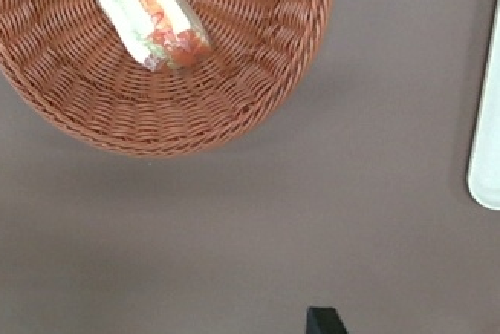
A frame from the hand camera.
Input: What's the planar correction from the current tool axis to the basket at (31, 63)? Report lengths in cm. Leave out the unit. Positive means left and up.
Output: [+11.7, +4.6]
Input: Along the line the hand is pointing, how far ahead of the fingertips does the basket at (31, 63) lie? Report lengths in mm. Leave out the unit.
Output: 372
